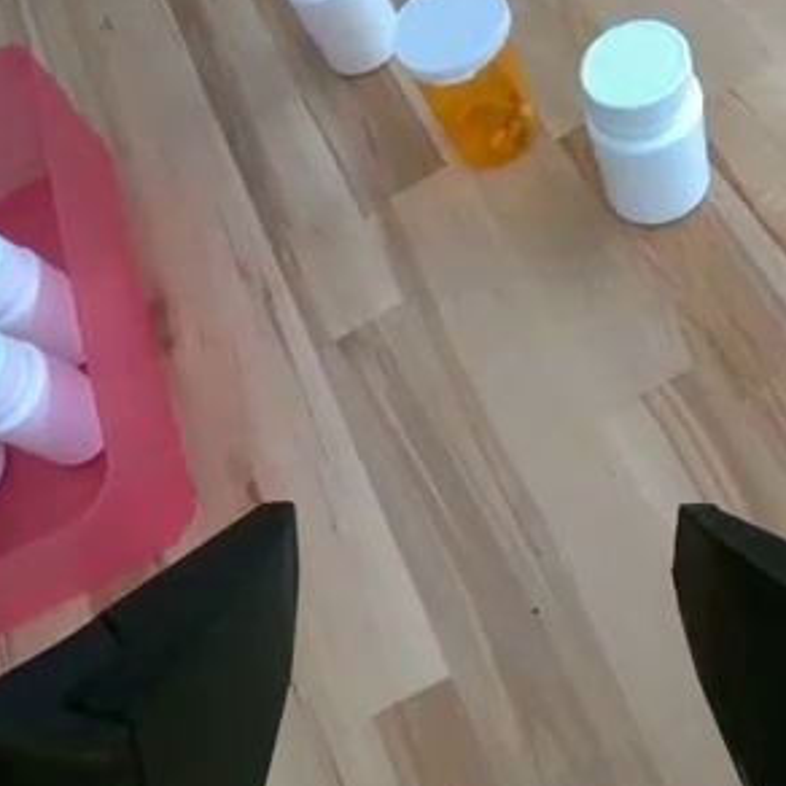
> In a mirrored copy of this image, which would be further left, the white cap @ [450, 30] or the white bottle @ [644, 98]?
The white bottle.
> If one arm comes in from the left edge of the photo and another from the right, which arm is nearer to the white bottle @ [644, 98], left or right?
Right.
